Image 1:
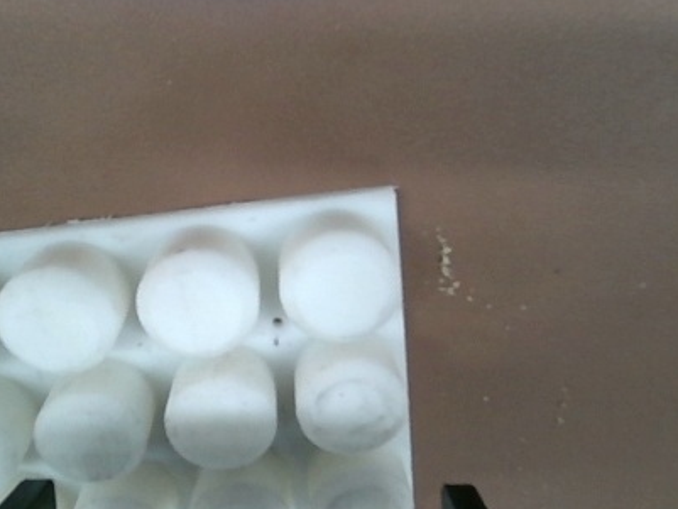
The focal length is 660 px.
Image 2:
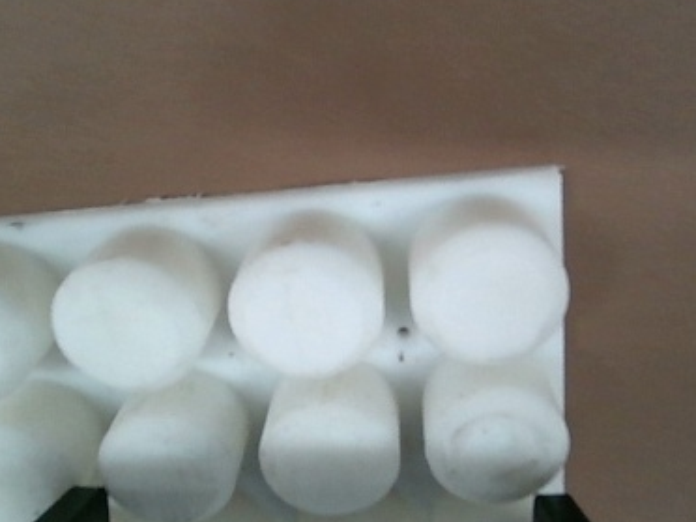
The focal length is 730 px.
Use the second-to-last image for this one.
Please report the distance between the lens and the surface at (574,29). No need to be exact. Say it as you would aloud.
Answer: Fifteen centimetres
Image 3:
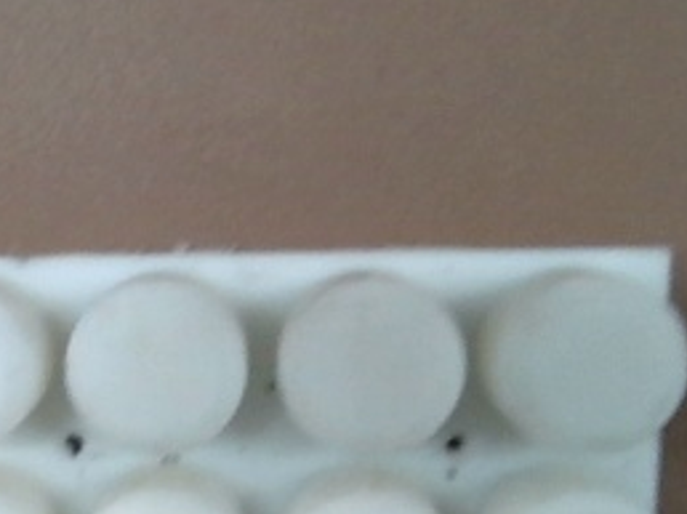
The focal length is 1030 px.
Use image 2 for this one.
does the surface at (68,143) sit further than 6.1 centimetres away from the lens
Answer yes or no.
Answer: Yes
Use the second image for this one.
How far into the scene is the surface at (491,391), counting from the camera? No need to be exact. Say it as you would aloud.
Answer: Thirteen centimetres
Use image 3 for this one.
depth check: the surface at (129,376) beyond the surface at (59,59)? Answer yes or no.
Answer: No
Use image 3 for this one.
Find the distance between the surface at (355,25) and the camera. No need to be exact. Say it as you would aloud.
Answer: Nineteen centimetres
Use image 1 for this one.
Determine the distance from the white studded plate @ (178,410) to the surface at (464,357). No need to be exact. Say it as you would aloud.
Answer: Eight centimetres
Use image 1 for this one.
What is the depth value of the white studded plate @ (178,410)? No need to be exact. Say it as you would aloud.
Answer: Sixteen centimetres
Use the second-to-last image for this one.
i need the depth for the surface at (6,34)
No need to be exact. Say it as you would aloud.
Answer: Thirteen centimetres
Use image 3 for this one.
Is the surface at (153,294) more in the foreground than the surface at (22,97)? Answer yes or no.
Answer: Yes
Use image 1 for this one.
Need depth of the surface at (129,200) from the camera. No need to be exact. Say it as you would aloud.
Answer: Sixteen centimetres
